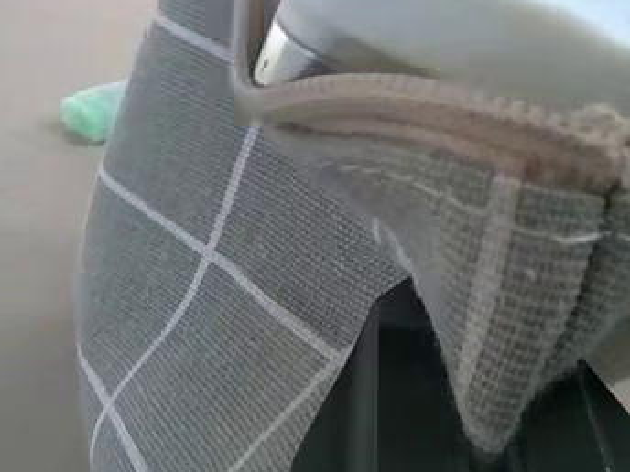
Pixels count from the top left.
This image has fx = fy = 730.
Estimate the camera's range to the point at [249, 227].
12.7 cm

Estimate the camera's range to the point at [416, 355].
6.9 cm

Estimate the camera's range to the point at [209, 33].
14.8 cm

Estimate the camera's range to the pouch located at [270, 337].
11.7 cm

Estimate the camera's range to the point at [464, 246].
6.0 cm

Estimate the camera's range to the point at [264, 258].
12.2 cm

